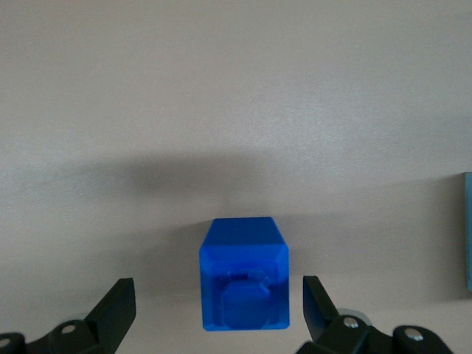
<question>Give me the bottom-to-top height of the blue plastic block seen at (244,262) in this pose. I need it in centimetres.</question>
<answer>8.3 cm.</answer>
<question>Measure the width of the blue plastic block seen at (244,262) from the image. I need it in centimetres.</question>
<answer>4.5 cm.</answer>
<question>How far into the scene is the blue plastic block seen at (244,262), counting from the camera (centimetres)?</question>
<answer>14.2 cm.</answer>
